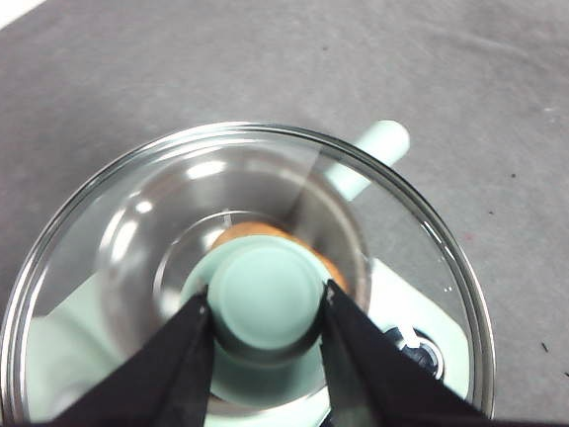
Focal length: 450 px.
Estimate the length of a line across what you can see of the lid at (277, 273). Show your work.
True size ≈ 15.7 cm
Edges: (21, 273), (472, 273)
Size in pixels = 472 - 21 = 451 px
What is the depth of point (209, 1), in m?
0.534
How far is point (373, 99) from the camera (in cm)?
48.7
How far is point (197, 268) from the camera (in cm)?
13.2
